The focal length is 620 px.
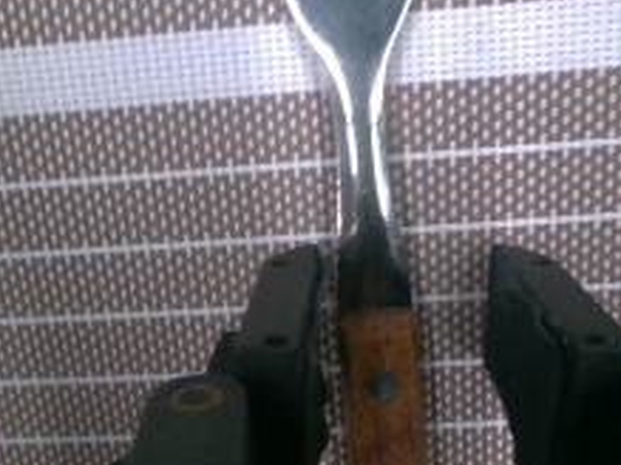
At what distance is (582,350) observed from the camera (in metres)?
0.066

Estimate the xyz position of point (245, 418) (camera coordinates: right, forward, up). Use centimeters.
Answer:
(-0.7, 6.5, -2.0)

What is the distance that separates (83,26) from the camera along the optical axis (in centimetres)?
10.7

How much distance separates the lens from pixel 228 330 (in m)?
0.118

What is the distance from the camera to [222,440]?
6.1 cm

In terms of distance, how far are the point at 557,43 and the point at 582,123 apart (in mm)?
14

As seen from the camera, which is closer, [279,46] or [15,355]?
[279,46]

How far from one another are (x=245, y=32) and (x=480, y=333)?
0.222 ft

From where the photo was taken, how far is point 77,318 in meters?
0.121

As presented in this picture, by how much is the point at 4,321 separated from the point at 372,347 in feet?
0.249

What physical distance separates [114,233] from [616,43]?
9.3cm

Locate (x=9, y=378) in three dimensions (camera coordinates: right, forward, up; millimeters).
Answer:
(-60, 126, -29)

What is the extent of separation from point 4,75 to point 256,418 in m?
0.079

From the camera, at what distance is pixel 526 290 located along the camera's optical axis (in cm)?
7.9

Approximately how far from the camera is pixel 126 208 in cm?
11.5

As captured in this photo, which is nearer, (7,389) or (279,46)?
(279,46)

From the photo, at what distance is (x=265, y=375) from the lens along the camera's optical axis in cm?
6.9

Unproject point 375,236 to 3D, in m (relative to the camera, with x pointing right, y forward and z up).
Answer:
(0.011, 0.103, -0.001)

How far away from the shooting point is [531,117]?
10.3 centimetres
